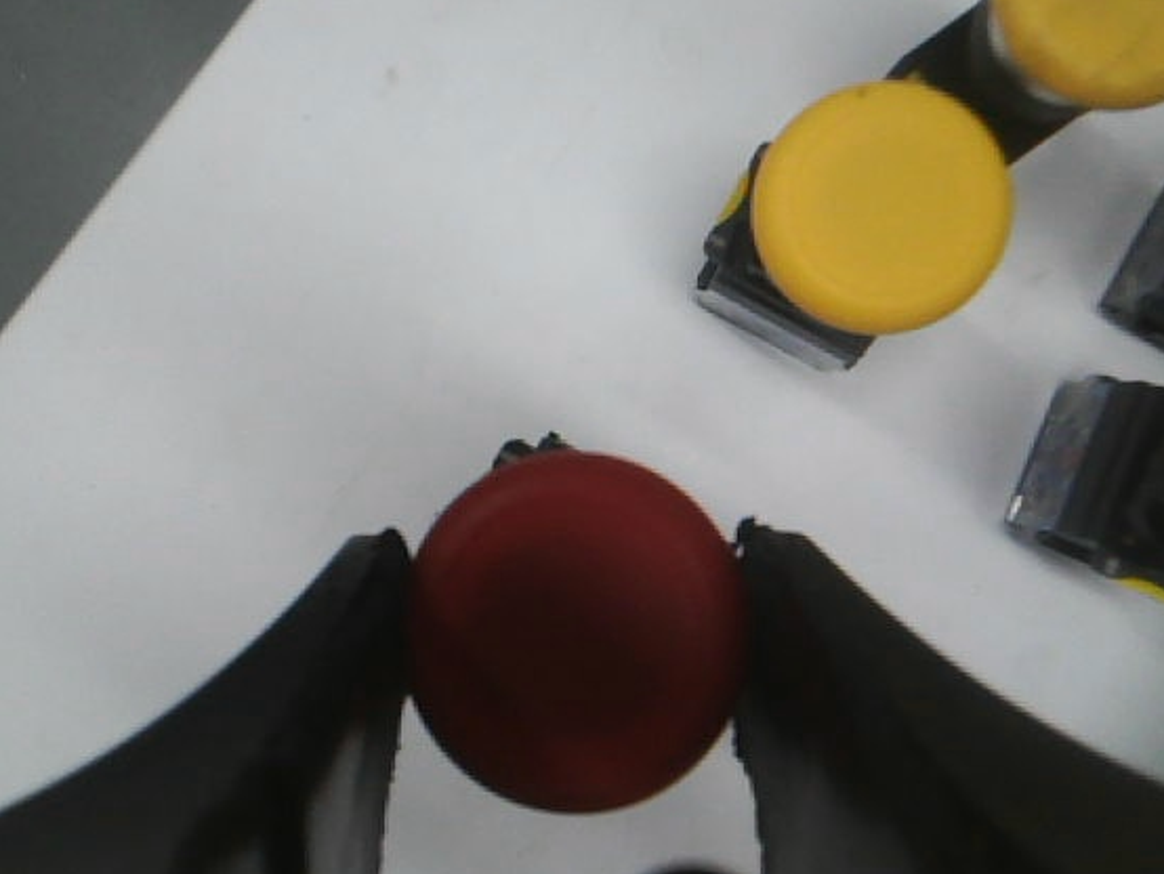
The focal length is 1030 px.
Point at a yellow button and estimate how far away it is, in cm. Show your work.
Pixel: (883, 188)
Endpoints: (791, 299), (973, 116)
Span in the image = √((973 - 791)² + (299 - 116)²) = 258 px
Actual span ≈ 3.9 cm
Distance = focal length × actual span / span in the image = 1030 × 3.9 / 258 = 15.6 cm
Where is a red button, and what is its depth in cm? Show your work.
Pixel: (578, 614)
Endpoints: (577, 452), (577, 809)
Span in the image = 809 - 452 = 357 px
Actual span ≈ 3.8 cm
Distance = focal length × actual span / span in the image = 1030 × 3.8 / 357 = 11.0 cm
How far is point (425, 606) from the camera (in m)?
0.12
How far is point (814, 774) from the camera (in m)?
0.10
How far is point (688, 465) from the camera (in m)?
0.23
